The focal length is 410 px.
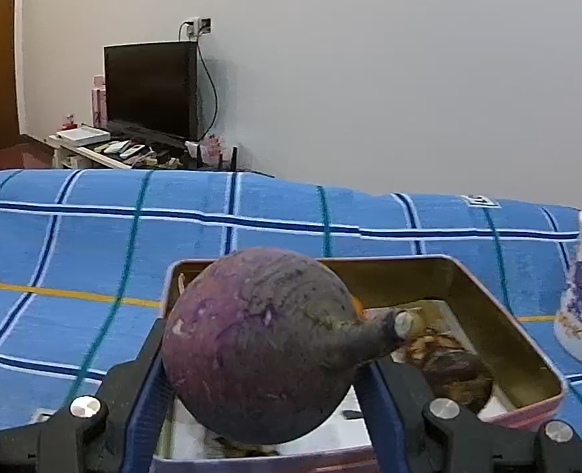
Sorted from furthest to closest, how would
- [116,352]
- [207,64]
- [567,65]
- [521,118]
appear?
[207,64]
[521,118]
[567,65]
[116,352]

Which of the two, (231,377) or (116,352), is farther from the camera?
(116,352)

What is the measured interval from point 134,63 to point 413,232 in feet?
6.310

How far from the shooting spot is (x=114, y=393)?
81 millimetres

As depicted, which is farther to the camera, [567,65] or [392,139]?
[392,139]

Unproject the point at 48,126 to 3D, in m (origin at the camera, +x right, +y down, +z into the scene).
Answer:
(-2.195, -0.998, 3.123)

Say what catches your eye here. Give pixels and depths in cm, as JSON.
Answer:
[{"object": "round purple radish", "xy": [256, 344], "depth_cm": 8.2}, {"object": "tin box", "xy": [522, 364], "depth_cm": 20.0}]

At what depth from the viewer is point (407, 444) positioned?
7.1 centimetres

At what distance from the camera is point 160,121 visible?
5.921 ft

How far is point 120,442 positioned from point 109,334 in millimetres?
198

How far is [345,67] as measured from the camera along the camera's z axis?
1314mm

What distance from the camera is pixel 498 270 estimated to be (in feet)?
1.039

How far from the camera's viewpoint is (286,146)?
1.571 meters

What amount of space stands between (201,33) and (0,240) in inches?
65.00

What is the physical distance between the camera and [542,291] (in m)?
0.310

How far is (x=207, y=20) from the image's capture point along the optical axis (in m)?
1.616

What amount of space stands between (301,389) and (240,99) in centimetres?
168.9

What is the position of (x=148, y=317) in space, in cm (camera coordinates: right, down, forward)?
(-9.8, 5.7, 26.6)
